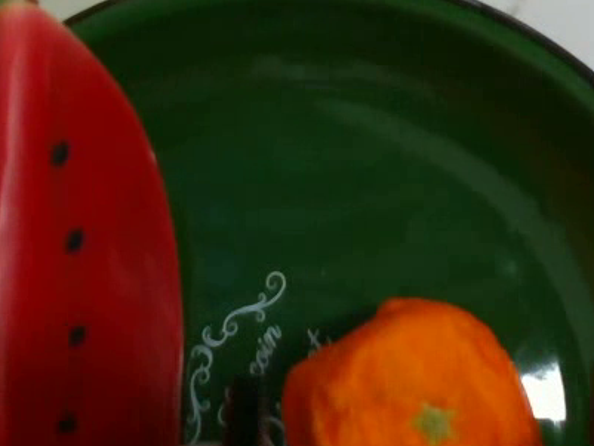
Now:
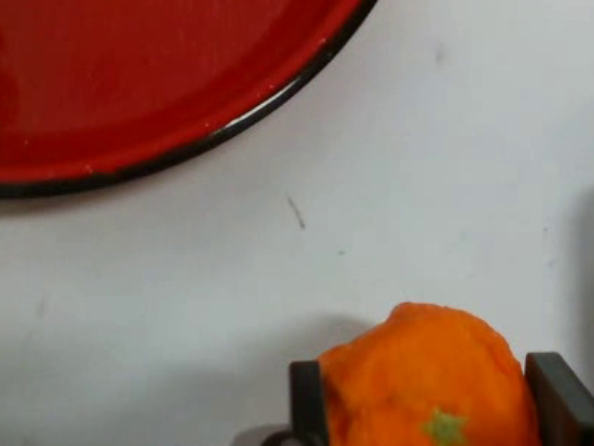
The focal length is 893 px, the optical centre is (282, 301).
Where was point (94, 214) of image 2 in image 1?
out of view
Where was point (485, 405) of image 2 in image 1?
moved
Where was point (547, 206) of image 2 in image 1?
out of view
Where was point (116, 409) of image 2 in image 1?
out of view
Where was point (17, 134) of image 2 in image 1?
out of view
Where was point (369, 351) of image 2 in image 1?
moved
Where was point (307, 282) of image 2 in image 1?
out of view
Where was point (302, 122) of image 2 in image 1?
out of view
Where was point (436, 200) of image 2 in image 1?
out of view
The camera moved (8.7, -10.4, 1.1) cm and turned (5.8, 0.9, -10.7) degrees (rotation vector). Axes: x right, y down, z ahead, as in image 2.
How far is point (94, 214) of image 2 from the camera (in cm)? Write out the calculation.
In image 1: out of view, so can't triangulate
Depth by eye ≈ 25.6 cm
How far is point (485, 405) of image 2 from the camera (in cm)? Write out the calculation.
In image 1: it moved, so can't triangulate
Depth by eye ≈ 17.9 cm
